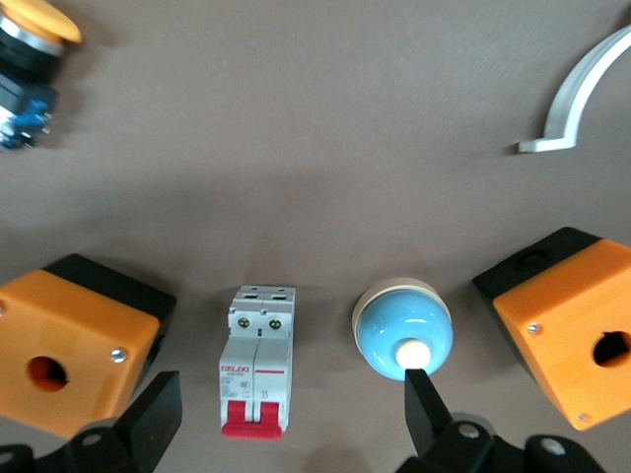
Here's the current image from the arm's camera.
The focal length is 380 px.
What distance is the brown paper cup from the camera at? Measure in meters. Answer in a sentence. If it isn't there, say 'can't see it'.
can't see it
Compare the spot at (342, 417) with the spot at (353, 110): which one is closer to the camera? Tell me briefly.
Looks like the spot at (353, 110).
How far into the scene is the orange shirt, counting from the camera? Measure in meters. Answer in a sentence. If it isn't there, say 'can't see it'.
can't see it
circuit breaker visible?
Yes.
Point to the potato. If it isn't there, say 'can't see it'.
can't see it
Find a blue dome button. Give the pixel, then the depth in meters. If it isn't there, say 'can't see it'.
(403, 329), 0.221 m
